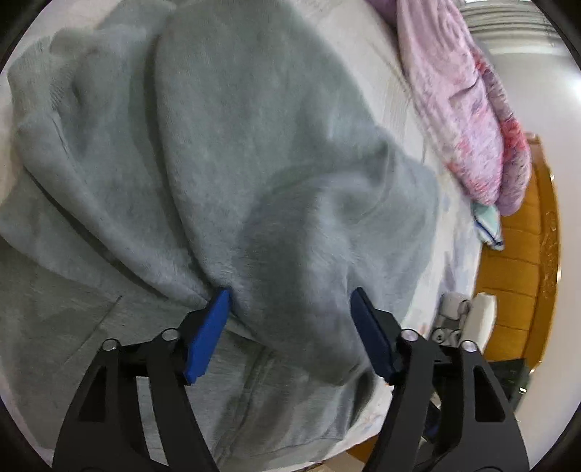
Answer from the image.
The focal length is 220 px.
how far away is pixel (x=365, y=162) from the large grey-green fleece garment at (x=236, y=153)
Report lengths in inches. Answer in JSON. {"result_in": 4.3}
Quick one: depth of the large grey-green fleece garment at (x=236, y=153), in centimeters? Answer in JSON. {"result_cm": 12.6}
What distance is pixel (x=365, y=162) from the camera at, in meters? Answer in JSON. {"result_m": 0.176}
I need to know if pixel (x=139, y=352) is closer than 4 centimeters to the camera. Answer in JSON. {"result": false}
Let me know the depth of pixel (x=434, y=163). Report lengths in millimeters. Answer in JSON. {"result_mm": 348}
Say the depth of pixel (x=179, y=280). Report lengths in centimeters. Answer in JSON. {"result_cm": 11.2}
